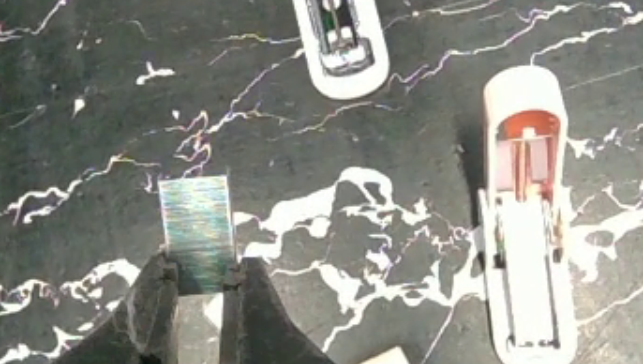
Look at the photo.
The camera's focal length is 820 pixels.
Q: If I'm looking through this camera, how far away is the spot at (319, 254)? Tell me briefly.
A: I'd say 31 centimetres.
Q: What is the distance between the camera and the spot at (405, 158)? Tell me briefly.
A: It's roughly 31 centimetres from the lens.
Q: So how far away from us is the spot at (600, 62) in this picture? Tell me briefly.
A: Maybe 30 centimetres.
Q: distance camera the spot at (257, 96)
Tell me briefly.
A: About 32 centimetres from the camera.
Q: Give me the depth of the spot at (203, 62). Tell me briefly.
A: Close to 32 centimetres.
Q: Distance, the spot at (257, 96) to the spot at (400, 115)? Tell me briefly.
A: It's about 6 centimetres.
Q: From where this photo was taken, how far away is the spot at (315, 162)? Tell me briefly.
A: Estimated at 31 centimetres.
